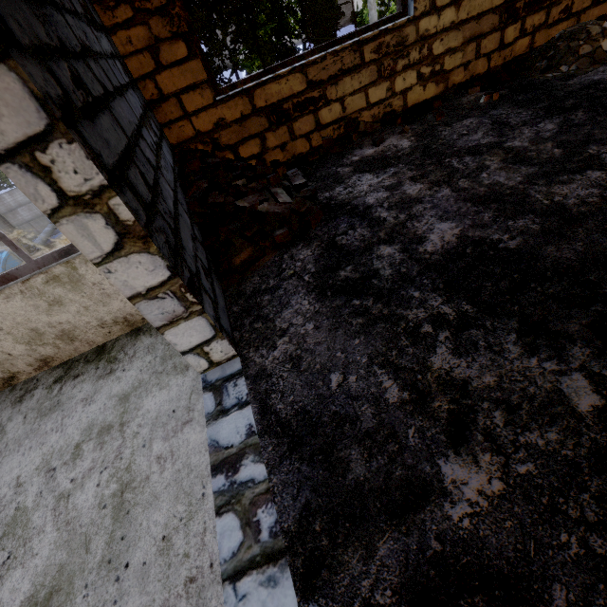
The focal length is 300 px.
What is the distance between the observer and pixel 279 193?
348 centimetres

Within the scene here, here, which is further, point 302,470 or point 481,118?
point 481,118

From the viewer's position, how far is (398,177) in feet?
10.9

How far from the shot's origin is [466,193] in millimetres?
2777

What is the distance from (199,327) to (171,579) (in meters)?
1.23

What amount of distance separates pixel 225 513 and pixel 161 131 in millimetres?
4128

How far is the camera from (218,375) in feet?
6.97

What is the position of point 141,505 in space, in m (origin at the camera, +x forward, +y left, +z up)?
(1.66, 0.88, -1.10)

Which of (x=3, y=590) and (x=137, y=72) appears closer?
(x=3, y=590)

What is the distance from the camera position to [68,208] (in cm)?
131

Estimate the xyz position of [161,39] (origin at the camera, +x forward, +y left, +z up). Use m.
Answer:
(3.45, 1.61, 3.00)

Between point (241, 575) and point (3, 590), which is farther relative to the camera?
point (3, 590)

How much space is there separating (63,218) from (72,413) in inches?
66.6

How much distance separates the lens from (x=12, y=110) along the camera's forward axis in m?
1.08

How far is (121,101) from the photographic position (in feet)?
7.66

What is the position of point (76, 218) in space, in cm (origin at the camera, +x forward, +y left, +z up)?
(134, 101, 38)

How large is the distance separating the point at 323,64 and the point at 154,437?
15.7ft

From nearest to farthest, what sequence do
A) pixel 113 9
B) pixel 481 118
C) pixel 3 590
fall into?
pixel 3 590
pixel 113 9
pixel 481 118

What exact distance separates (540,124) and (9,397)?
19.1ft

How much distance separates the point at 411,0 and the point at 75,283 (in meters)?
5.31

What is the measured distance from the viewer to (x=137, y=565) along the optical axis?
1.46 metres

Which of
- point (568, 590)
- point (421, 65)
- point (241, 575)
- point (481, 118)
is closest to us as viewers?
point (568, 590)

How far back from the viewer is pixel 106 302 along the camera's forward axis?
2.58 m
